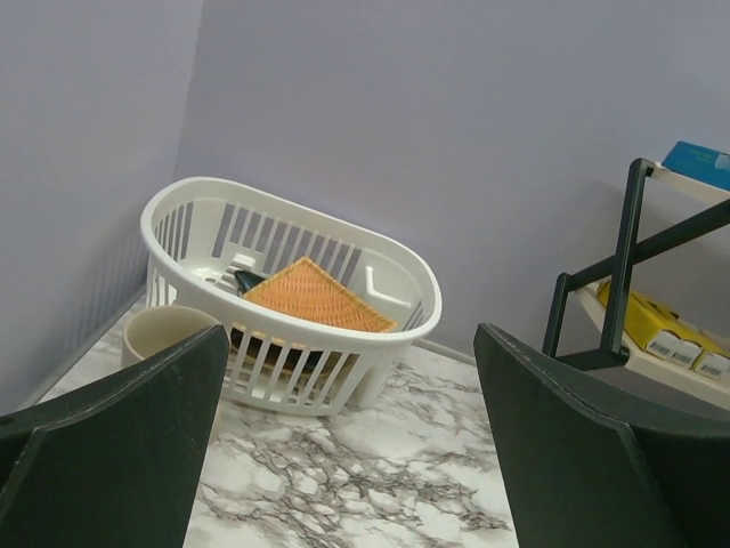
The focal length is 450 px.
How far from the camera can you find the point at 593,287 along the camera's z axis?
2.338ft

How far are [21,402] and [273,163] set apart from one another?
1.506 ft

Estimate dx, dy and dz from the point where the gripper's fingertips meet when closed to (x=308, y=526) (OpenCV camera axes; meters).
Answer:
(-0.053, 0.229, 0.296)

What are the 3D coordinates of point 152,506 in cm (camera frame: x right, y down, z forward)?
(-4.8, 5.0, 9.8)

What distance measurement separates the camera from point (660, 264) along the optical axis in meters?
0.764

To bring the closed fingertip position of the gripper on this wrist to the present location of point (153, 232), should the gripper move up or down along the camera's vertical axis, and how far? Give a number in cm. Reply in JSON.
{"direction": "up", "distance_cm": 7.6}

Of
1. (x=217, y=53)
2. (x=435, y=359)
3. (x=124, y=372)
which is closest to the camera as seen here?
(x=124, y=372)

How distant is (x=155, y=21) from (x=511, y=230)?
585 mm

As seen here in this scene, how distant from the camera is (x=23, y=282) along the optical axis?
0.417m

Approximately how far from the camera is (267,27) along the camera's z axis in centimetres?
63.5

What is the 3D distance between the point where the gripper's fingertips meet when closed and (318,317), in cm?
51.4

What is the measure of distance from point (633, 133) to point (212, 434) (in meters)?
0.724

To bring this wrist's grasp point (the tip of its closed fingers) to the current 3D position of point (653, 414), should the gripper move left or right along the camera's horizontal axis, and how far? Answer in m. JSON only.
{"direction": "right", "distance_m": 0.054}

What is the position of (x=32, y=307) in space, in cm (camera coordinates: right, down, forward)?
(-33.8, 2.8, 44.4)

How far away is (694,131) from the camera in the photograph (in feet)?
2.208

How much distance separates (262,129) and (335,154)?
120mm

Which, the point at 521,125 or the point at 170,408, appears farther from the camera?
the point at 521,125

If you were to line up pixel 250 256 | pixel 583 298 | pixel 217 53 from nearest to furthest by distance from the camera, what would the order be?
pixel 217 53
pixel 583 298
pixel 250 256

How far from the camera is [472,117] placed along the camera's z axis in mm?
678

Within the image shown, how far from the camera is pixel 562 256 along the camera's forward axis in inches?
30.32

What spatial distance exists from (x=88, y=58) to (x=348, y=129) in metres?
0.367

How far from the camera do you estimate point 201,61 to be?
2.151 ft

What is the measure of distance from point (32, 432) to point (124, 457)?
0.025 m

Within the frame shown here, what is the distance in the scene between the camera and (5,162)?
1.140 ft

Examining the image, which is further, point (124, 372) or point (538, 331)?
point (538, 331)

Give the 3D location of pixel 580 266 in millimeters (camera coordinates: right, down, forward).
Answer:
(370, -22, 777)

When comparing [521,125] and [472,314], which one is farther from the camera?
[472,314]
